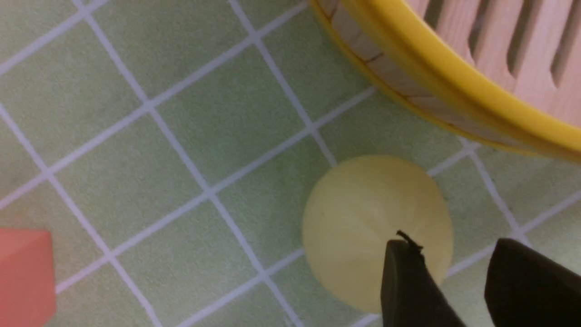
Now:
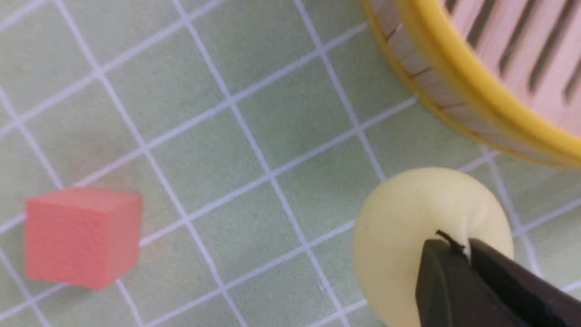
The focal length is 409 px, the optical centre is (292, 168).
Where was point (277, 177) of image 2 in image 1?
[218, 194]
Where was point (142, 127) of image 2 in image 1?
[42, 148]
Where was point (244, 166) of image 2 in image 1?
[176, 185]
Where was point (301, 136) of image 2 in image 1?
[241, 143]
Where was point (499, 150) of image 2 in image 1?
[481, 141]
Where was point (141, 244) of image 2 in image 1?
[58, 291]
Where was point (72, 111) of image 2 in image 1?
out of view
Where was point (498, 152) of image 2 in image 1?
[480, 144]
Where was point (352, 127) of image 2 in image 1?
[304, 126]
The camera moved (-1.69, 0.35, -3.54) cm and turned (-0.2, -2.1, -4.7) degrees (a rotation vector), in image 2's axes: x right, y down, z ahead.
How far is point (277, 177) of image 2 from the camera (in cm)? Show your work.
Same point in image 1: (218, 194)
Lens distortion: small
Without the rotation = (218, 194) rotated by (0.2, 2.1, 4.7) degrees = (232, 187)
Disparity in x = 232 − 277 = -45 px
Pixels from centre = 232 − 292 = -60 px
Depth = (focal length × move right − pixels from centre × move ahead) / disparity = (409 × (-1.69) − (-60) × (-3.54)) / (-45) = (-691.21 − 212.4) / (-45) = -903.61 / (-45) = 20.1 cm
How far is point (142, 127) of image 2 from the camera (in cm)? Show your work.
Same point in image 1: (42, 148)
Lens distortion: small
Without the rotation = (42, 148) rotated by (0.2, 2.1, 4.7) degrees = (65, 128)
Disparity in x = 65 − 142 = -77 px
Pixels from centre = 65 − 292 = -227 px
Depth = (focal length × move right − pixels from centre × move ahead) / disparity = (409 × (-1.69) − (-227) × (-3.54)) / (-77) = (-691.21 − 803.58) / (-77) = -1494.79 / (-77) = 19.4 cm
